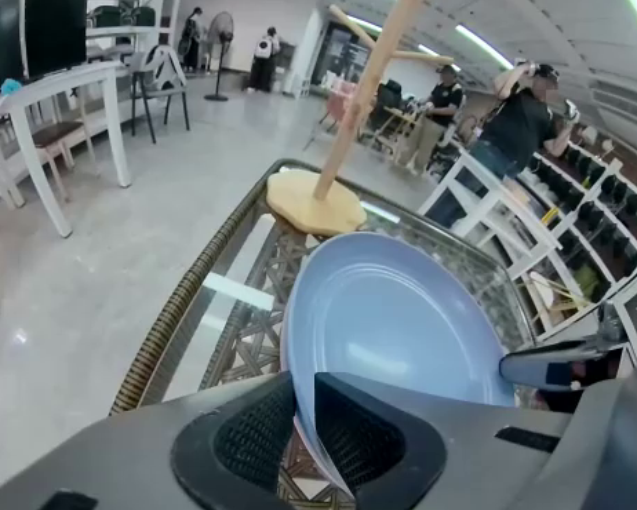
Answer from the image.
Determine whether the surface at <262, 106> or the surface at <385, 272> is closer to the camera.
the surface at <385, 272>

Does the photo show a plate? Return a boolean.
true

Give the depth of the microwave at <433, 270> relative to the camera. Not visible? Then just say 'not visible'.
not visible

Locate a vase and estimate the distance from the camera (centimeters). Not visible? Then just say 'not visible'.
not visible

